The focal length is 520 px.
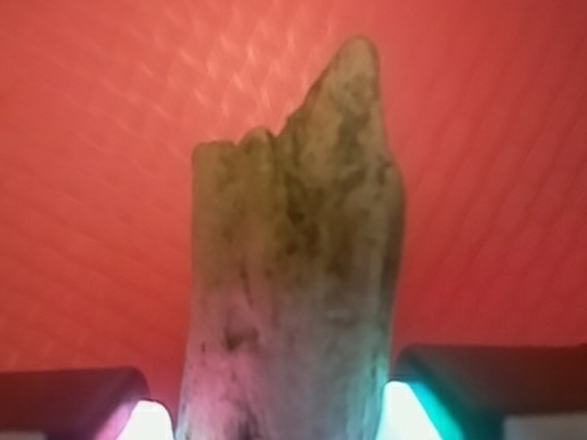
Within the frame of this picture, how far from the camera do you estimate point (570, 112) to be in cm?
16.3

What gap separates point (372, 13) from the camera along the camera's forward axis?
0.513 feet

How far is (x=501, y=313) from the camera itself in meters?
0.16

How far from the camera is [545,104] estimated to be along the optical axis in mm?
162

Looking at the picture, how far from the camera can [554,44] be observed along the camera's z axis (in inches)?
6.33

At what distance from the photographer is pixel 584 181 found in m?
0.16

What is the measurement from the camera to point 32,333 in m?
0.15

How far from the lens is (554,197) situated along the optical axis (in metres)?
0.16
